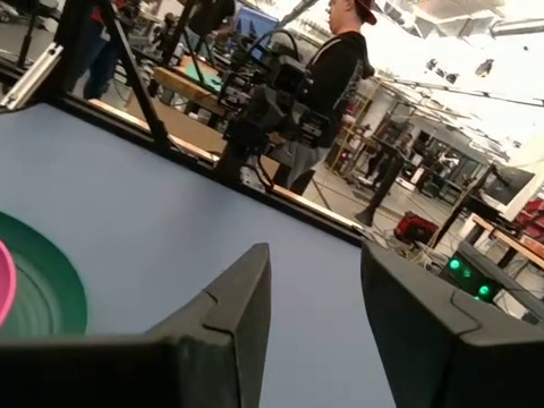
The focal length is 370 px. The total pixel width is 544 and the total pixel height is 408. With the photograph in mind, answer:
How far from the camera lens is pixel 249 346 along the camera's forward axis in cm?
7.7

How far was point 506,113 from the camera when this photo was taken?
187.71 inches

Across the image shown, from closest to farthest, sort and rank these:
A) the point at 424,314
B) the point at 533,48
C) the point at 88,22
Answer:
the point at 424,314 → the point at 88,22 → the point at 533,48

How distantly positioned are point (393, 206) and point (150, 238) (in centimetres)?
522.4

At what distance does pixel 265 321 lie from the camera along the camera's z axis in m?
0.097

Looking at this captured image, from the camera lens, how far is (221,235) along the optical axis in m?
0.563

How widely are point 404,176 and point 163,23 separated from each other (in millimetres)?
3805

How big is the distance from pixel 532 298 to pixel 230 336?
3.760 meters

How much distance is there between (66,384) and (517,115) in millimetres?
5747

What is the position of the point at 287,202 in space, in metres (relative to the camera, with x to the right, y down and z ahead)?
(0.035, -0.004, 0.850)

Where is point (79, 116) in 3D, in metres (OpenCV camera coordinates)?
(-0.392, -0.179, 0.756)

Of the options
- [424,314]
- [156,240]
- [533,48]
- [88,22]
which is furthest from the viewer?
[533,48]

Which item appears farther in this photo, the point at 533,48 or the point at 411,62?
the point at 411,62

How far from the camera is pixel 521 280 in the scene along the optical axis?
3.294m

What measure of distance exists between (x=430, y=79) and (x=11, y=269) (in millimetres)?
5744

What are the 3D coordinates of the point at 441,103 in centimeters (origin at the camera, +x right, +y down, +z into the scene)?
(237.7, -140.6, 513.2)

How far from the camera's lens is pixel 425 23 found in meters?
5.085

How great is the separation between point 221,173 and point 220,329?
29.52 inches

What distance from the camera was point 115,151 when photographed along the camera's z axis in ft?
2.219

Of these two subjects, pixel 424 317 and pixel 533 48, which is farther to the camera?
pixel 533 48

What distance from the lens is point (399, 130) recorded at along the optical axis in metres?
5.338

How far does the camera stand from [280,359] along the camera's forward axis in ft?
1.207

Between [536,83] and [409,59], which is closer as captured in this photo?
[536,83]
